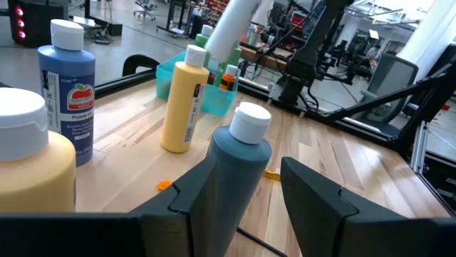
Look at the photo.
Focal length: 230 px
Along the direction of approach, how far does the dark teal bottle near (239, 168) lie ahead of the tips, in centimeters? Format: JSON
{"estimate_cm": 5.1}
